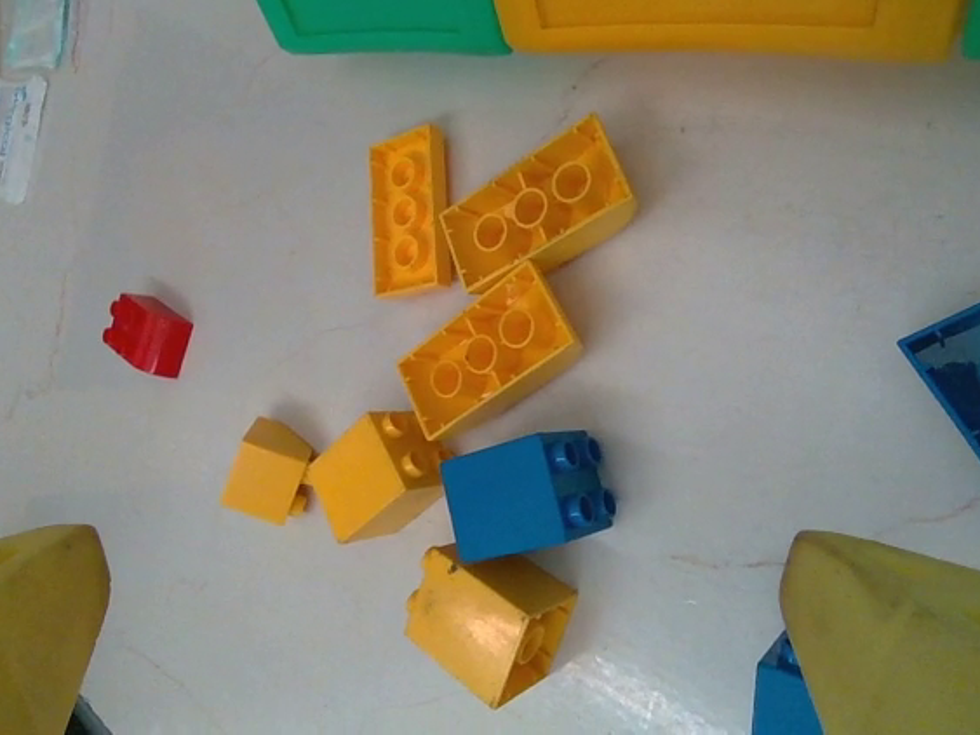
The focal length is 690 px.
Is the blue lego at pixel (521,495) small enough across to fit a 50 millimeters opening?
yes
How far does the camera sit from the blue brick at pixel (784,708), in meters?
0.154 meters
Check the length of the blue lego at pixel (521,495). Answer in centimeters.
4.7 centimeters
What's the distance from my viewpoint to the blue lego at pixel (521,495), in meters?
0.200 meters
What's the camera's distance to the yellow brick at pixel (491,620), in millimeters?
202 millimeters
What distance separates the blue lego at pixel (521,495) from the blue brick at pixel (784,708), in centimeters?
8.0 centimeters
